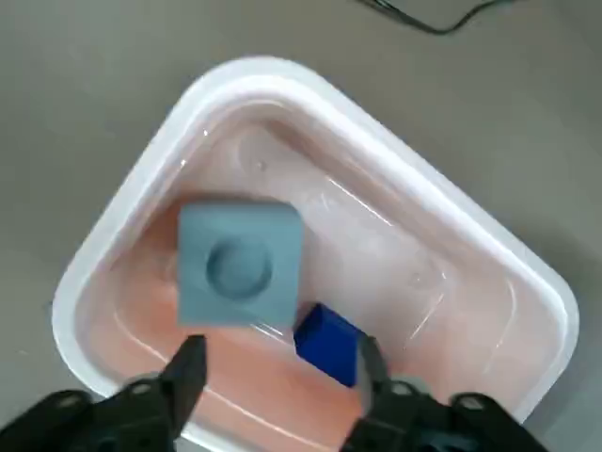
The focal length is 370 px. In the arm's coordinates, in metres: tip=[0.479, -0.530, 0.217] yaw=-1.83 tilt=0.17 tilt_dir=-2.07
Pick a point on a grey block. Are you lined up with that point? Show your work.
Grey block: pixel (240, 265)
Where the gripper would land: (265, 259)
Error right in the picture ≈ -0.022 m
Error up in the picture ≈ -0.004 m
Picture right, in the arm's axes = (cos(yaw), sin(yaw)) = (cos(-1.83), sin(-1.83)) = (-0.256, -0.967)
Picture up, in the arm's axes = (-sin(yaw), cos(yaw)) = (0.967, -0.256)
Move = error right × picture right + error up × picture up = -0.022 × (-0.256, -0.967) + (-0.004) × (0.967, -0.256) = (0.002, 0.022) m
Target = tip + move = (0.479, -0.530) + (0.002, 0.022) = (0.481, -0.508) m
Distance to move = √(0.002² + 0.022²) = 0.022 m
Lined up (within 0.02 m)? 0.022 ≥ 0.02, so no
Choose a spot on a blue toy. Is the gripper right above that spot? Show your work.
Blue toy: pixel (329, 344)
Where the gripper would land: (265, 259)
Error right in the picture ≈ 0.061 m
Error up in the picture ≈ -0.094 m
Picture right, in the arm's axes = (cos(yaw), sin(yaw)) = (cos(-1.83), sin(-1.83)) = (-0.256, -0.967)
Picture up, in the arm's axes = (-sin(yaw), cos(yaw)) = (0.967, -0.256)
Move = error right × picture right + error up × picture up = 0.061 × (-0.256, -0.967) + (-0.094) × (0.967, -0.256) = (-0.107, -0.035) m
Target = tip + move = (0.479, -0.530) + (-0.107, -0.035) = (0.372, -0.565) m
Distance to move = √((-0.107)² + (-0.035)²) = 0.113 m
Lined up (within 0.02 m)? 0.113 ≥ 0.02, so no
